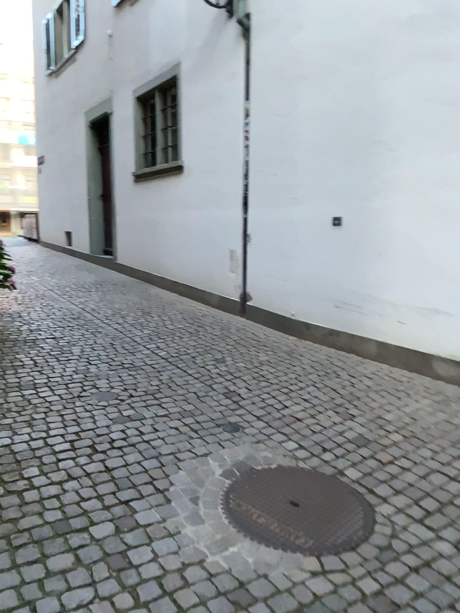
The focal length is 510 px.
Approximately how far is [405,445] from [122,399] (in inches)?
74.5

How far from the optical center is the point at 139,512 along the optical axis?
2311mm

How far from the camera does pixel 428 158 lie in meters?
3.94

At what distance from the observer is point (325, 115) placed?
184 inches

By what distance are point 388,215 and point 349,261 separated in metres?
0.56

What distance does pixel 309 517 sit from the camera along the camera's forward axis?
2.37 m

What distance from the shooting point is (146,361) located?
445 centimetres

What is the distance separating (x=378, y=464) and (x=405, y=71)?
3.04 metres

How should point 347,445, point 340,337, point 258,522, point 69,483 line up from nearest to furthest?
point 258,522, point 69,483, point 347,445, point 340,337

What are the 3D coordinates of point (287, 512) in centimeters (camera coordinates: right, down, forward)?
(28, 100, 240)

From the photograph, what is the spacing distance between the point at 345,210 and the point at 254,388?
1862mm

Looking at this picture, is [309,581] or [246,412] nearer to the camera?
[309,581]

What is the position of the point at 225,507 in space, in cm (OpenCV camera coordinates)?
(-2, 98, 240)

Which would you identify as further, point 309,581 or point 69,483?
point 69,483

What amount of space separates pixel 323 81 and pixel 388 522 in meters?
3.80

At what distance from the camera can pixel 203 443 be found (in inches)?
119

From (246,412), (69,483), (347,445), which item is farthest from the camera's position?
(246,412)

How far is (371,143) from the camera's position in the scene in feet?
14.3

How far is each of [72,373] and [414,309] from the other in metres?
2.81

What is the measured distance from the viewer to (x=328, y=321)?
4898 millimetres

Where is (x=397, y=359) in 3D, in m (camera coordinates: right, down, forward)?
(1.43, 0.50, 4.30)

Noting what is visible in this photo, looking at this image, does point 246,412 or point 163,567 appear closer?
point 163,567

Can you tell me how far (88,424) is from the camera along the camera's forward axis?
3162 millimetres
